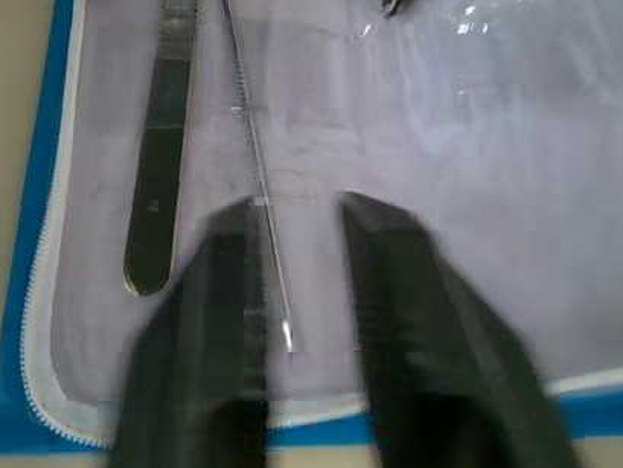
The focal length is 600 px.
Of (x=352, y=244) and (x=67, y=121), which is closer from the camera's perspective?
(x=352, y=244)

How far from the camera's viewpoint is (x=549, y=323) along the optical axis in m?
0.132

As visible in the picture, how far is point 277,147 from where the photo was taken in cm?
14.2

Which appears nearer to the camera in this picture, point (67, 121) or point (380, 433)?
point (380, 433)

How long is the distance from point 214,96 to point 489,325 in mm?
96

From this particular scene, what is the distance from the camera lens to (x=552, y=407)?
0.066 meters

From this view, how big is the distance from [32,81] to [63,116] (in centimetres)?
1.2

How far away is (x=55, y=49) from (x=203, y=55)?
0.037 metres

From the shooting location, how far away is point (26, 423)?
116mm

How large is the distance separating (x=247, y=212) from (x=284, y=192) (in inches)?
1.70

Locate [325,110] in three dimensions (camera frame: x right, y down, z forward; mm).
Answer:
(3, -30, 146)

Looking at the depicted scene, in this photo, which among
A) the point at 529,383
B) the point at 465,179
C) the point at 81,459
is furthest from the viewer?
the point at 465,179

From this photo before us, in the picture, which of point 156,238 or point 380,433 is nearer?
point 380,433

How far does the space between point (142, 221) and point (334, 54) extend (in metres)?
0.064

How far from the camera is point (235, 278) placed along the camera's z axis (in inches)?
3.00

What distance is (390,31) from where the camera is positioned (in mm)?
151

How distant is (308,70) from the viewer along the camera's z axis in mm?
148

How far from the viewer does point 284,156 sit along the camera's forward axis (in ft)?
0.463

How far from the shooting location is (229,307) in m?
0.072

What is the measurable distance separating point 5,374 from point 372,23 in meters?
0.119

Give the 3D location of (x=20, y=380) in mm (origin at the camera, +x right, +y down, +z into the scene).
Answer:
(-59, 30, 118)

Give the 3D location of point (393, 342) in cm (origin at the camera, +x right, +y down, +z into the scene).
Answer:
(0.9, 1.2, 6.8)

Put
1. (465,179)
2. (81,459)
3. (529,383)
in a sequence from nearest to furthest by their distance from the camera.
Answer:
(529,383), (81,459), (465,179)
